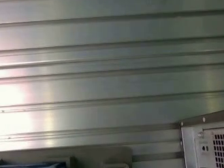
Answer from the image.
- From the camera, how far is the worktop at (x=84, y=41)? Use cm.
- 38.6 centimeters
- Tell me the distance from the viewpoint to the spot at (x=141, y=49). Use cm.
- 38.9 centimeters
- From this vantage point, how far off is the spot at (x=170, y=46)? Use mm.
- 393 millimeters
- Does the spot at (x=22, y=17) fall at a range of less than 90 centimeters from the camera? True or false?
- true
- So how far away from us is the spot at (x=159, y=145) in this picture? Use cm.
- 36.3 centimeters
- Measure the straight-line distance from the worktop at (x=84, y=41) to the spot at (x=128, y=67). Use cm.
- 7.2 centimeters
